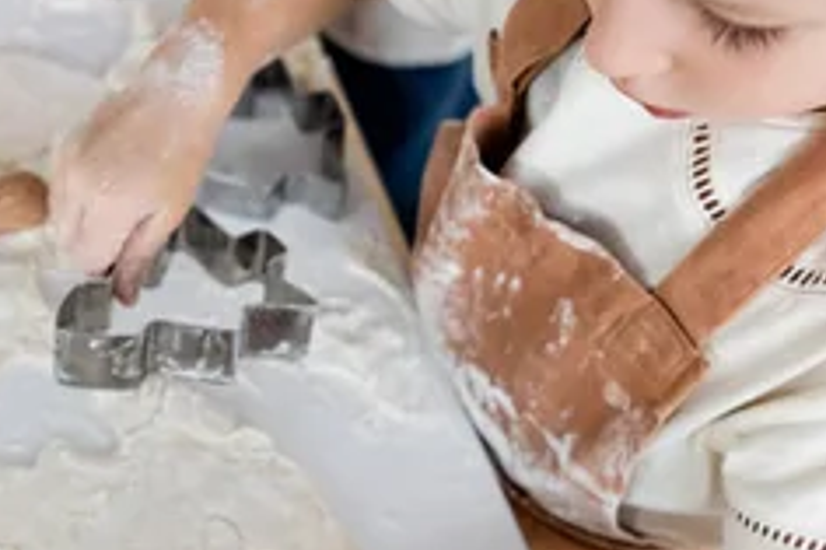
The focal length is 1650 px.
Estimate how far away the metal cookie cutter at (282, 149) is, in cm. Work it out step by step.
Opposite edges: (271, 63), (271, 218)
True size across the line of sight ≈ 6.8 cm
Apparent size = 218 - 63 = 155 px
Distance = focal length × true size / apparent size = 1650 × 6.8 / 155 = 72.4 cm
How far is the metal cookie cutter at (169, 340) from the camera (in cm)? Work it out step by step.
Opposite edges: (55, 328), (316, 301)
True size across the line of sight ≈ 10.4 cm
Apparent size = √((316 - 55)² + (328 - 301)²) = 262 px
Distance = focal length × true size / apparent size = 1650 × 10.4 / 262 = 65.5 cm
